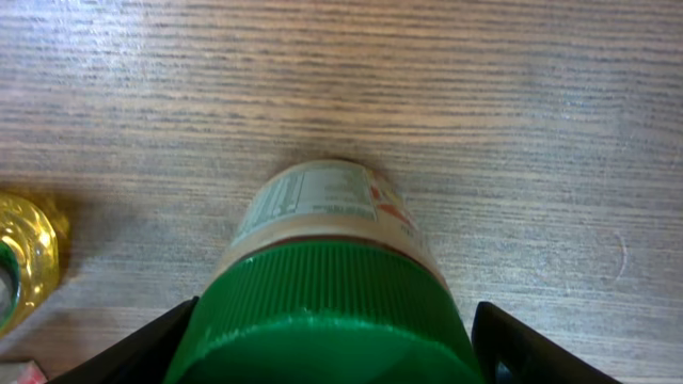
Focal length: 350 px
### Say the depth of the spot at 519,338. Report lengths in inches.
~2.8 inches

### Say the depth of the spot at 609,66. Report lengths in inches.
~4.7 inches

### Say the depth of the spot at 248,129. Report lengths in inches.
~5.0 inches

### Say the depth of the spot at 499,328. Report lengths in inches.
~3.1 inches

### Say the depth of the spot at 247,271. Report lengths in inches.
~2.7 inches

